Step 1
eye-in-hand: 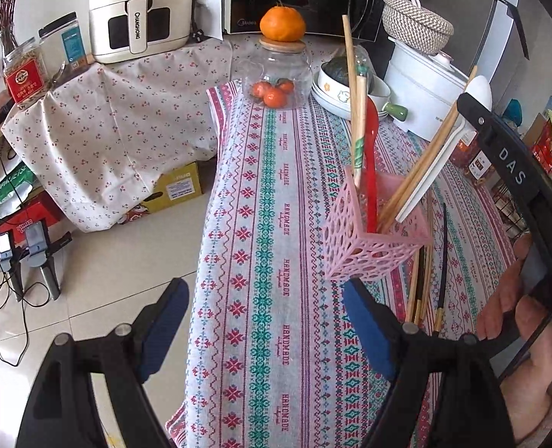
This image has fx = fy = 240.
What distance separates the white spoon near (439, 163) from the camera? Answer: About 6.2in.
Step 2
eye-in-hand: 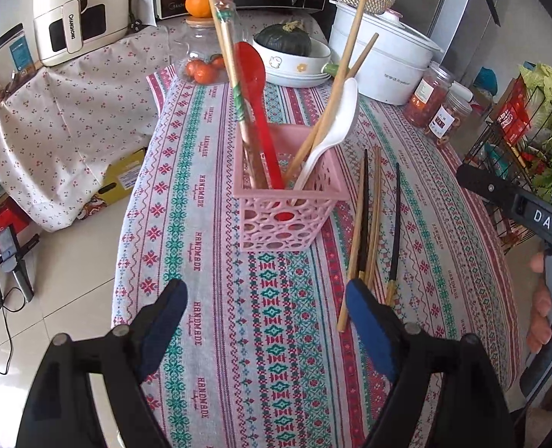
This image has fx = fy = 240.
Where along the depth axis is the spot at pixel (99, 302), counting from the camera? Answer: About 16.9in.
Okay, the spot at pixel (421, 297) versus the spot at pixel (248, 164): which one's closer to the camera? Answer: The spot at pixel (248, 164).
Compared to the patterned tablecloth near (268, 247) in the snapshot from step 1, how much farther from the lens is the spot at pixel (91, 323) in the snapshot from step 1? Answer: About 6.4in.
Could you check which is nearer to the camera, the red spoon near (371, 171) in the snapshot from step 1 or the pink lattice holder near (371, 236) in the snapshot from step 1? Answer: The pink lattice holder.
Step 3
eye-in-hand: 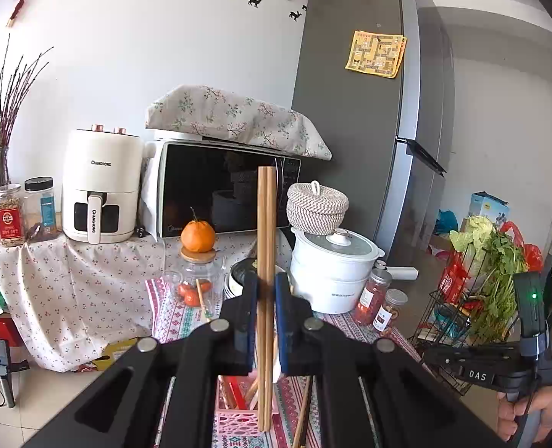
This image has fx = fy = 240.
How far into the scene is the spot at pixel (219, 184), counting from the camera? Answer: About 23.9in.
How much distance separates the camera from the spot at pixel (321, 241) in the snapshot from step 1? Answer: About 10.6in.
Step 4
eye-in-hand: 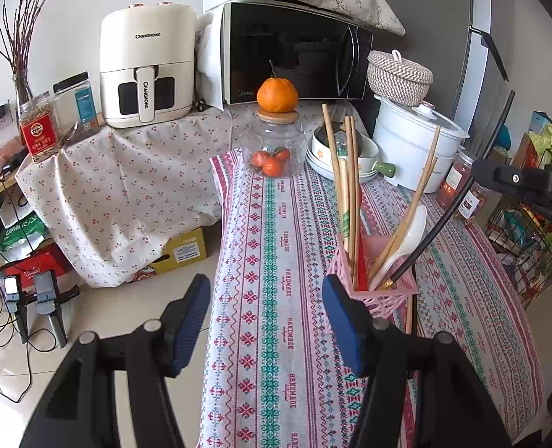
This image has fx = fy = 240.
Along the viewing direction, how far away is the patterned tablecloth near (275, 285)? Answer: About 11.6in.
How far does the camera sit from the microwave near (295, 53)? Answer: About 17.5in.
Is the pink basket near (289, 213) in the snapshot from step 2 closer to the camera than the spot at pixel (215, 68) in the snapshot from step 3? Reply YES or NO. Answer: YES.
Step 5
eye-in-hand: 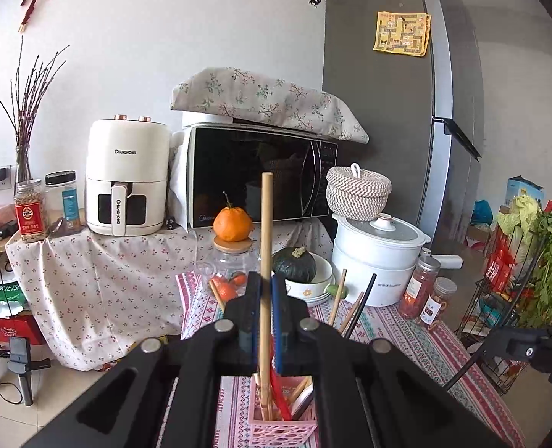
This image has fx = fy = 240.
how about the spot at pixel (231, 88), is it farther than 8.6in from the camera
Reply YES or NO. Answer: YES.
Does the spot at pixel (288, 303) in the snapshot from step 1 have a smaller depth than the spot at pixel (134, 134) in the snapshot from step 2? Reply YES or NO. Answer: YES.
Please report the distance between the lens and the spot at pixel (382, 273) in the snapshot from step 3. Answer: About 20.5in.
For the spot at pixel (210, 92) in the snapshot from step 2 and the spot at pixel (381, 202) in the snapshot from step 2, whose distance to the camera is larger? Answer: The spot at pixel (210, 92) in the snapshot from step 2.
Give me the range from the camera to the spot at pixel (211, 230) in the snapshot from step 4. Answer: About 29.2in.
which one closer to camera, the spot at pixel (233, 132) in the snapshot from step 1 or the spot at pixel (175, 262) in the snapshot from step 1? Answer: The spot at pixel (233, 132) in the snapshot from step 1.
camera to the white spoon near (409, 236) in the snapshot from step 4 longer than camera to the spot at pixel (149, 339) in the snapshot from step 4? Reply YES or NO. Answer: YES.
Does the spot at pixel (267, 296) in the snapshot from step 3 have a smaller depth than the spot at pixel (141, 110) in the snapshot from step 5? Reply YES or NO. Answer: YES.
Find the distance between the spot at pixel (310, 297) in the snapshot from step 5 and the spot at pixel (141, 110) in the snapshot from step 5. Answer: About 29.7in.
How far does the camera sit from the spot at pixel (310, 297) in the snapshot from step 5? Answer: About 18.3in.
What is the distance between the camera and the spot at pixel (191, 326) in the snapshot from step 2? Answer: About 7.2in.
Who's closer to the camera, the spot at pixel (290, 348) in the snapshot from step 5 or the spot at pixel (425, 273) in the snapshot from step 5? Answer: The spot at pixel (290, 348) in the snapshot from step 5.
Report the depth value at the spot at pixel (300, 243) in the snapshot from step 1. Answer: About 10.4in.
